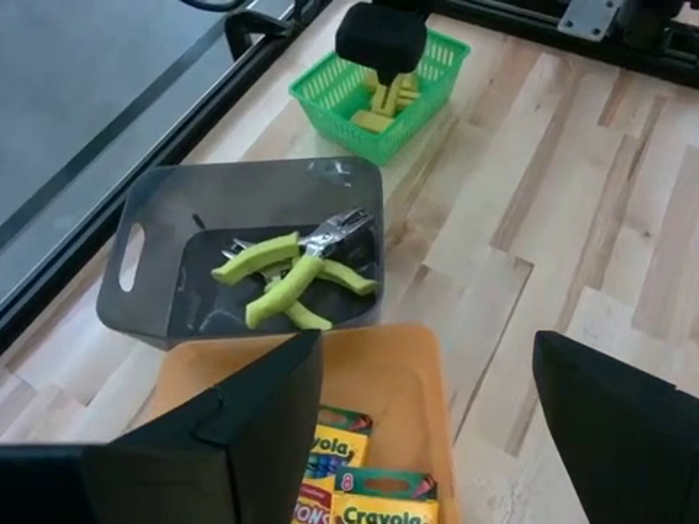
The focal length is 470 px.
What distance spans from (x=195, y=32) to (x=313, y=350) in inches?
83.67

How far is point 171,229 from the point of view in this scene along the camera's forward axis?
0.416 m

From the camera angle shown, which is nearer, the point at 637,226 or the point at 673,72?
the point at 637,226

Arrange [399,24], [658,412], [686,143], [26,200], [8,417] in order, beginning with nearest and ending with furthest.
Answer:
[658,412]
[399,24]
[8,417]
[686,143]
[26,200]

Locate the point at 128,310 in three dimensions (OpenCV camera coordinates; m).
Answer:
(-0.156, 0.035, 0.346)

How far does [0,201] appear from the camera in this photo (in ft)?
5.222

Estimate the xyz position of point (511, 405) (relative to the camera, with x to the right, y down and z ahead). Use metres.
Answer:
(0.118, 0.104, 0.333)

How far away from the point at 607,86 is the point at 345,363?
0.394 meters

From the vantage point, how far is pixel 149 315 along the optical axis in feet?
1.230

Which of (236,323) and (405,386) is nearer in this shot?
(405,386)

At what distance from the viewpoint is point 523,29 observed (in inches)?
20.25

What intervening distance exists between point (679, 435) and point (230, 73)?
542 millimetres

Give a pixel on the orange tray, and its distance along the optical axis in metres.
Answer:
(396,363), 0.355 metres

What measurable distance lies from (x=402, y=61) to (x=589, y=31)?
0.289 m

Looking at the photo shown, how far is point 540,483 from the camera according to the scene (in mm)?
306

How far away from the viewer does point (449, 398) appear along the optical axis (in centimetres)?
34.1

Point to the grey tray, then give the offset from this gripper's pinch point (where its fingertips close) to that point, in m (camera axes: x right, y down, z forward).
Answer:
(147,249), offset (-0.180, -0.030, 0.285)

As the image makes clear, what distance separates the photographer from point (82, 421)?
362 mm

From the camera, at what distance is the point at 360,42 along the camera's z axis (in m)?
0.319
